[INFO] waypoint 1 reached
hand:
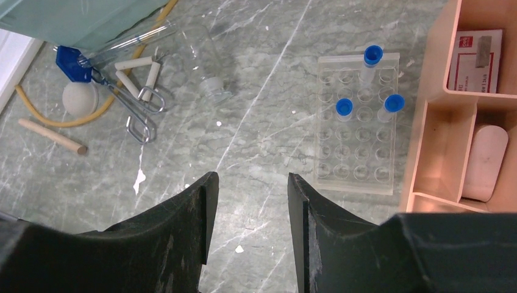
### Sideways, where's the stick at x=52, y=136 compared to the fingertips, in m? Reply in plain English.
Measured left/right from the fingertips, the stick at x=52, y=136 sits 0.338 meters left.

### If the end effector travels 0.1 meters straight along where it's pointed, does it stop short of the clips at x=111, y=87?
yes

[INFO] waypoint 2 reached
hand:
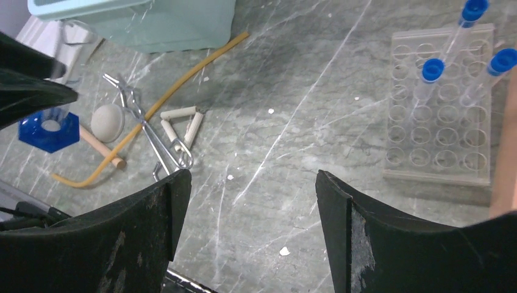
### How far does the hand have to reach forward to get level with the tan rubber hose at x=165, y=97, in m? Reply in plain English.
Looking down the gripper's axis, the fingertips are behind the tan rubber hose at x=165, y=97 by 0.221 meters.

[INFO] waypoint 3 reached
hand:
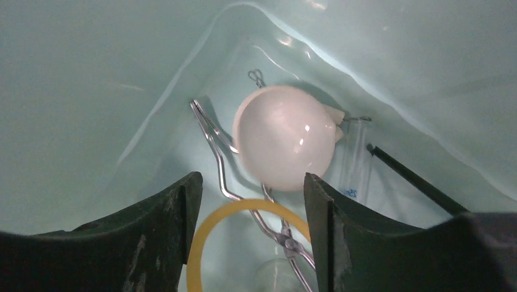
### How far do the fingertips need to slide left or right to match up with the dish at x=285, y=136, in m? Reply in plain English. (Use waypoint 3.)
I need to move sideways to line up with the dish at x=285, y=136, and the move is 0.019 meters right.

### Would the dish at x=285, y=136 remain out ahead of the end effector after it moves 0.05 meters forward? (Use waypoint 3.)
no

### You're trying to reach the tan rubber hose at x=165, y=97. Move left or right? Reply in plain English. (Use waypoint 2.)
Relative to the gripper, the tan rubber hose at x=165, y=97 is on the left.

